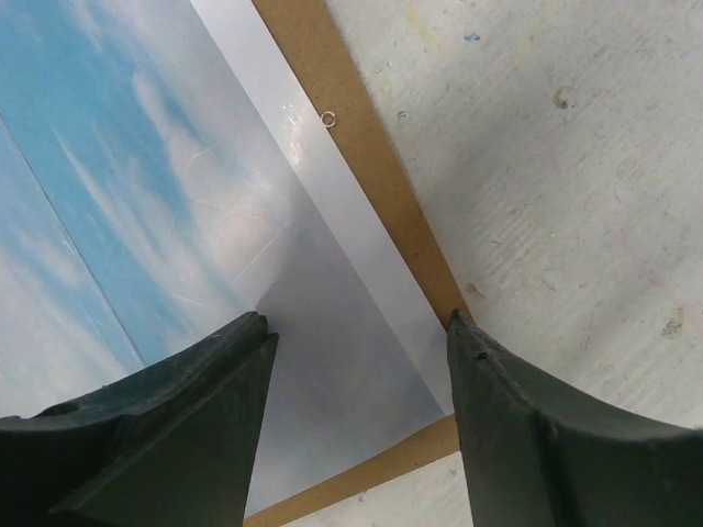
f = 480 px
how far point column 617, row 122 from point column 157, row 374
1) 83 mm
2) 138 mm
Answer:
2) 138 mm
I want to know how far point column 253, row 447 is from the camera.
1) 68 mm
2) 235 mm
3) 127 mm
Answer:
3) 127 mm
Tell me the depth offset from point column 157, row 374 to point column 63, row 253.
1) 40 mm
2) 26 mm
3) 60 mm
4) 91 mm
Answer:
3) 60 mm
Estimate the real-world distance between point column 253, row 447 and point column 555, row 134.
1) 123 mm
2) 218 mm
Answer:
1) 123 mm
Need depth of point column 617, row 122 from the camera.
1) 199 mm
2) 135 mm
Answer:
2) 135 mm
